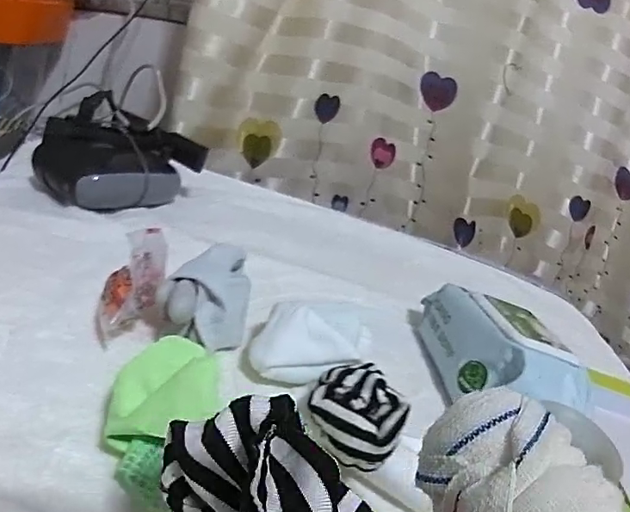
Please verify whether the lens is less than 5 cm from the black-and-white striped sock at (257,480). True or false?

false

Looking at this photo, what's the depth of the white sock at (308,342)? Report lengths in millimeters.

300

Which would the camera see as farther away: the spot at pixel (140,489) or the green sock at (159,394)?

green sock at (159,394)

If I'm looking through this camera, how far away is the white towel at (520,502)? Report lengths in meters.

0.114

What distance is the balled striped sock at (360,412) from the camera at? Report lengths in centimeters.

23.7

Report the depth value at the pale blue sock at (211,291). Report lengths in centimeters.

30.4

